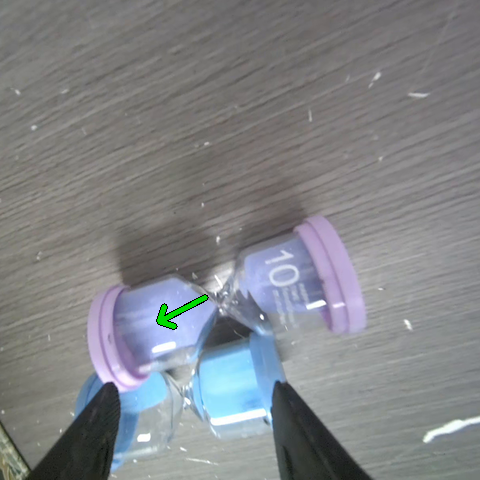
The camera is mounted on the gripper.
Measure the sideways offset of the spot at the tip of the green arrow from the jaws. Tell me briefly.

I'd say 2 cm left.

